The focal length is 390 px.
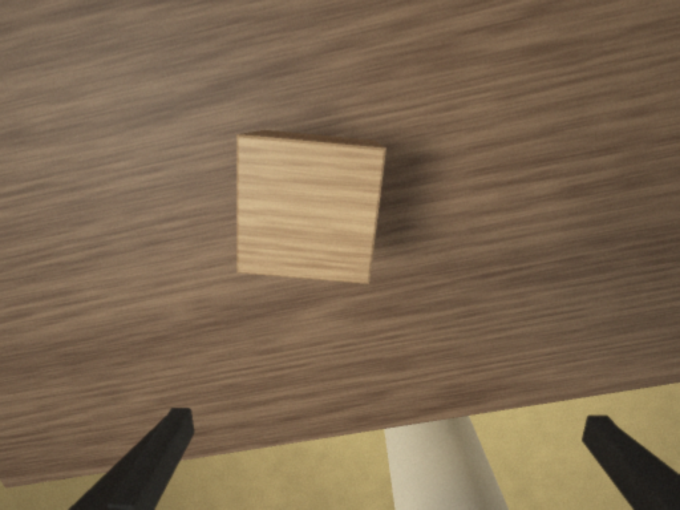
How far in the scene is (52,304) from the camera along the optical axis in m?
0.239

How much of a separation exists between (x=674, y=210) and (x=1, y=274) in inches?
15.45

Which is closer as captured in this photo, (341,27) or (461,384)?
(341,27)

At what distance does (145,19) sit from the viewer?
0.613ft

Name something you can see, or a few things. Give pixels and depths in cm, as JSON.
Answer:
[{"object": "cube", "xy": [307, 205], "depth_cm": 15.8}]

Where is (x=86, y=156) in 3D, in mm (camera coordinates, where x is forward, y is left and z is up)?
(209, 136, 53)

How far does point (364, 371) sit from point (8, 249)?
8.92 inches

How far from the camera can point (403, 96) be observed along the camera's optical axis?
198 mm

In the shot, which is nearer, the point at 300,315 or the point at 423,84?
the point at 423,84

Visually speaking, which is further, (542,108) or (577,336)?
(577,336)

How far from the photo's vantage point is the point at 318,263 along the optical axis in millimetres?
167

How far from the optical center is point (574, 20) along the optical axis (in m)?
0.186

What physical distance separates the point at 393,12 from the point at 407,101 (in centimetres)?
4.1

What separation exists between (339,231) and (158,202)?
117mm

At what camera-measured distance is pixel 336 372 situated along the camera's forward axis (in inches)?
10.02

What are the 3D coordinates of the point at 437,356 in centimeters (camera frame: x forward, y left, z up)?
(25.0, -6.3, -6.6)

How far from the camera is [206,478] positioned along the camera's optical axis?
1260mm

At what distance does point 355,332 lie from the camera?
0.802 ft
